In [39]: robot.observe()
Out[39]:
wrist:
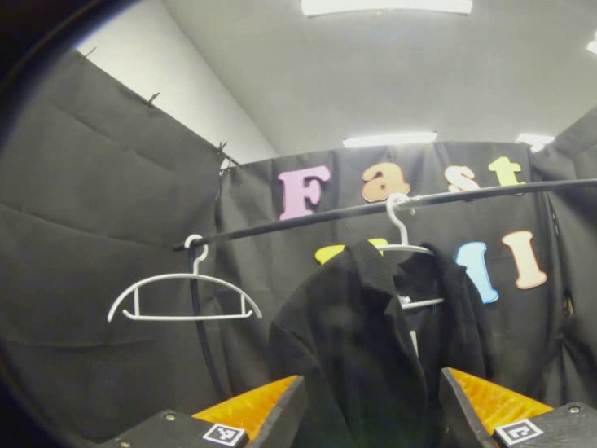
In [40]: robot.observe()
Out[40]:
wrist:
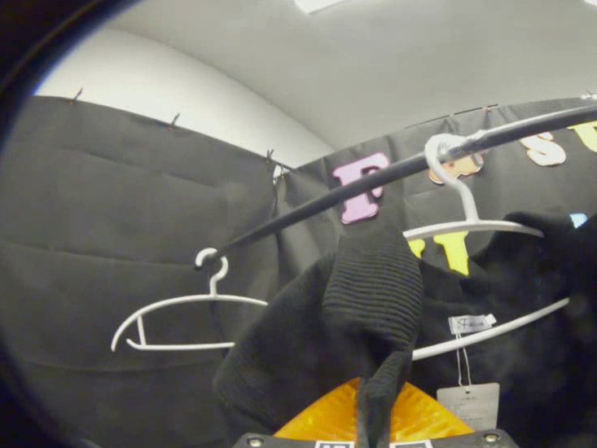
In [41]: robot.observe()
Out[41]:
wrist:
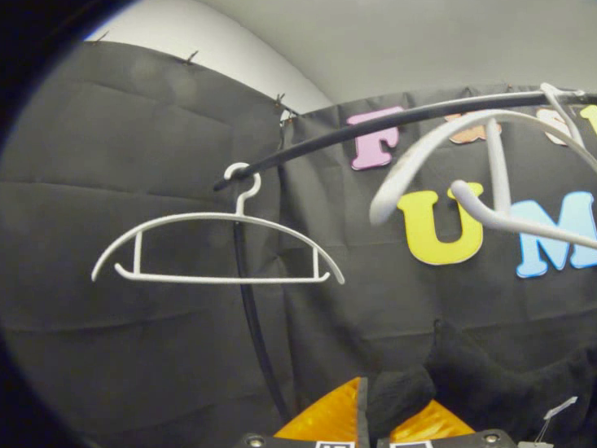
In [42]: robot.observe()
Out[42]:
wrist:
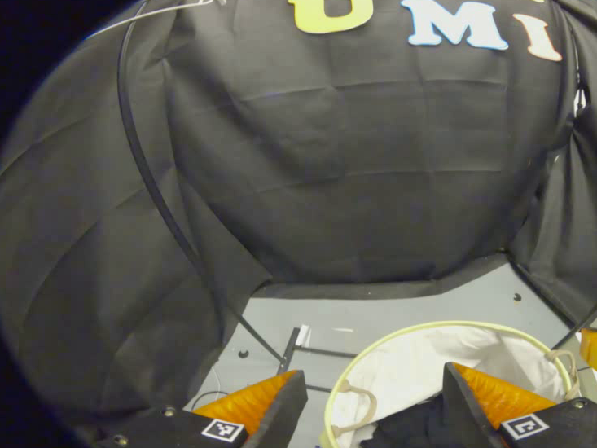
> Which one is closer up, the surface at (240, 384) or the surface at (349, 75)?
the surface at (349, 75)
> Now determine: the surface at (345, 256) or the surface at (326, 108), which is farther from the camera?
the surface at (345, 256)
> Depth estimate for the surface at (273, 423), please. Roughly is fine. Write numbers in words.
nine centimetres
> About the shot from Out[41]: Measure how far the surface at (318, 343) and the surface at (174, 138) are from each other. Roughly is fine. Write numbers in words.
one hundred four centimetres
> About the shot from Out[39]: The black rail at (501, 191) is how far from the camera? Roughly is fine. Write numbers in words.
thirty-six centimetres
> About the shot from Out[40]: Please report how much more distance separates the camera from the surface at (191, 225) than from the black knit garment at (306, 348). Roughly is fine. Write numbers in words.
ninety-two centimetres
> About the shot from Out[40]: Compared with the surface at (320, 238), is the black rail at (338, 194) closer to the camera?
yes
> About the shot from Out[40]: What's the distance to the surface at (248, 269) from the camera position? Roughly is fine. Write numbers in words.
one hundred fourteen centimetres
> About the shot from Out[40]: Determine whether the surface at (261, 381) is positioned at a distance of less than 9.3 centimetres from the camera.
no
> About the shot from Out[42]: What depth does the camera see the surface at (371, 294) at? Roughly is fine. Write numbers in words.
one hundred six centimetres
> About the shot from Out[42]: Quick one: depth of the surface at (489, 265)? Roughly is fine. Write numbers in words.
ninety-five centimetres
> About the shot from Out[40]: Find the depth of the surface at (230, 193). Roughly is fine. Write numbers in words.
one hundred thirty-one centimetres
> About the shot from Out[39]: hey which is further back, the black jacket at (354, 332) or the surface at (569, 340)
the surface at (569, 340)
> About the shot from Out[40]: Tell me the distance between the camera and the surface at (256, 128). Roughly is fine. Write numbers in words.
two hundred twenty-one centimetres
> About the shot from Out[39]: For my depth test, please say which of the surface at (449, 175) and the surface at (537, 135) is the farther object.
the surface at (537, 135)
